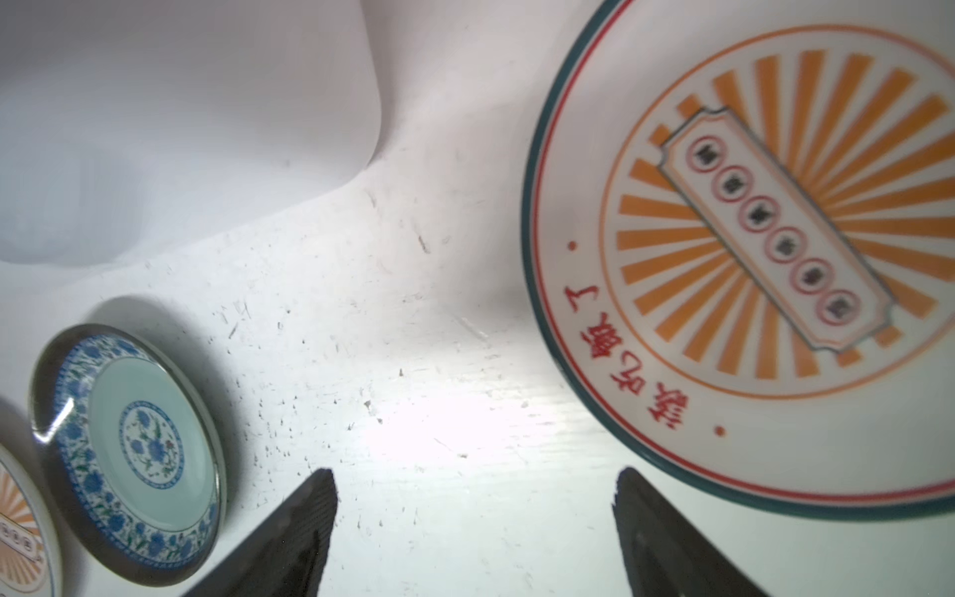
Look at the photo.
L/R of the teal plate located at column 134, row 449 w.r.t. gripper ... left
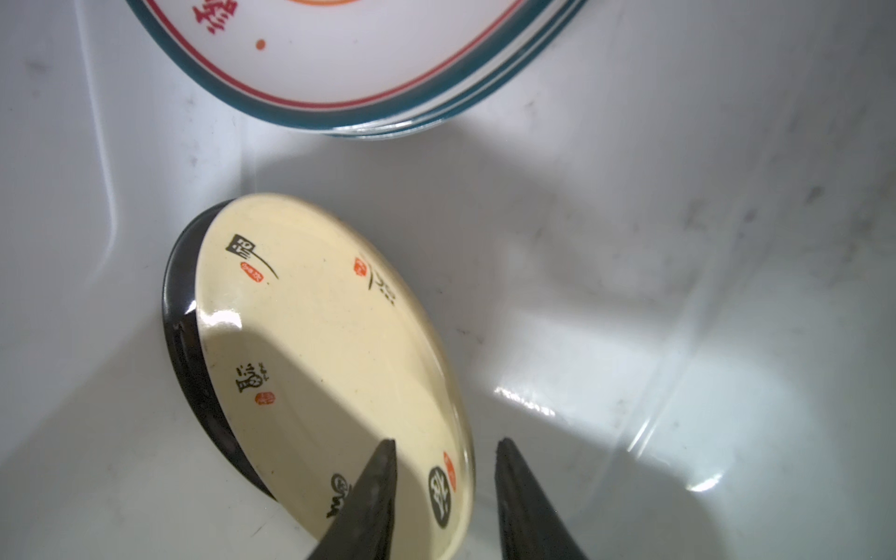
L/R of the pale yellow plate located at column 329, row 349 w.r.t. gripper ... left
